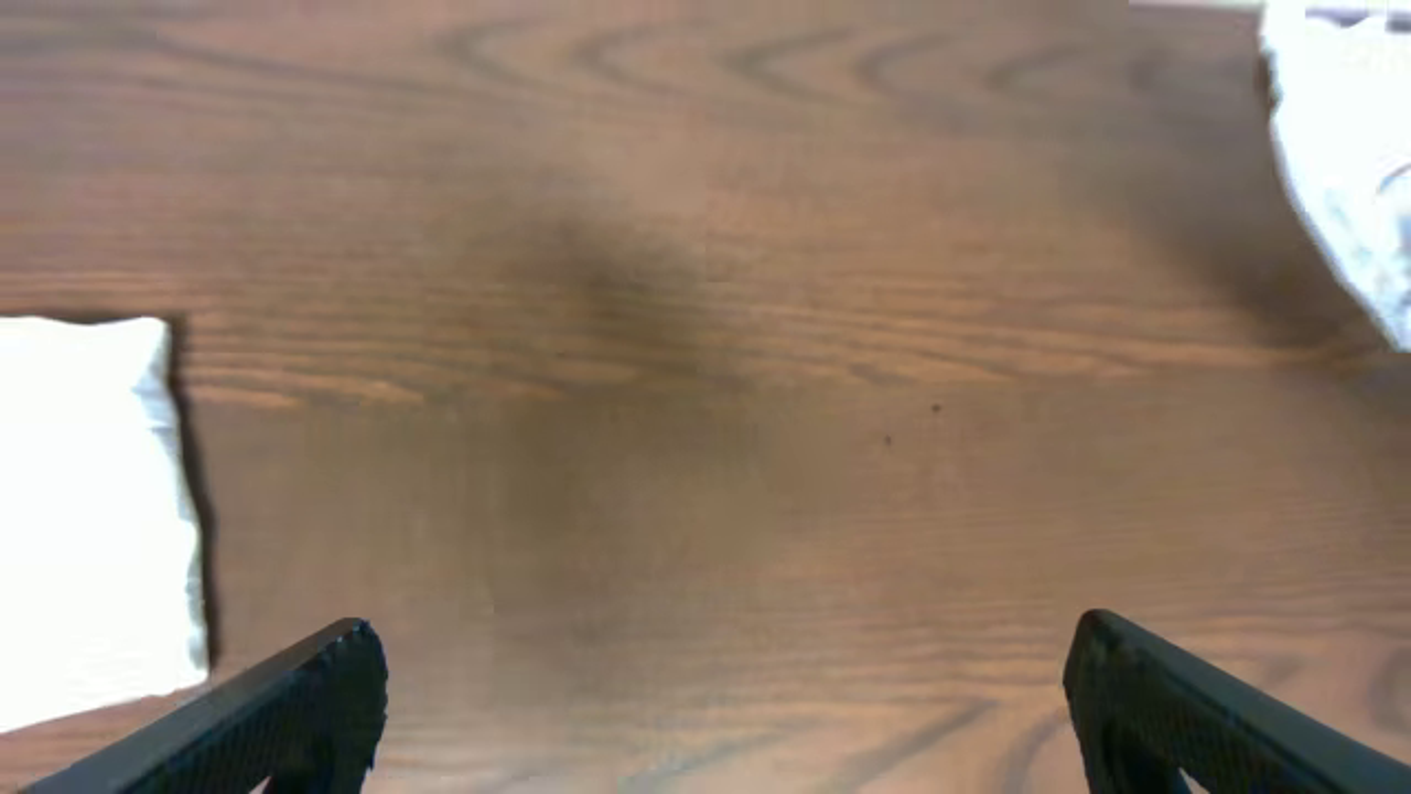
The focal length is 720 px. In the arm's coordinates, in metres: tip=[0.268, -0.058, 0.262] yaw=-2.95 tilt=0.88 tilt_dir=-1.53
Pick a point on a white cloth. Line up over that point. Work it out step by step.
White cloth: at (100, 537)
Where the gripper would land: (607, 689)
Offset right in the image ~ -0.223 m
Offset up in the image ~ 0.058 m
Image right, in the arm's axes = (cos(yaw), sin(yaw)) = (cos(-2.95), sin(-2.95)) = (-0.982, -0.190)
Image up, in the arm's axes = (-sin(yaw), cos(yaw)) = (0.190, -0.982)
Move = offset right * image right + offset up * image up = -0.223 * (-0.982, -0.190) + 0.058 * (0.190, -0.982) = (0.230, -0.015) m
New position = tip + move = (0.268, -0.058) + (0.230, -0.015) = (0.498, -0.073) m
Length of the move = sqrt(0.230**2 + (-0.015)**2) = 0.230 m
Already lined up (within 0.02 m)? 0.230 >= 0.02, so no
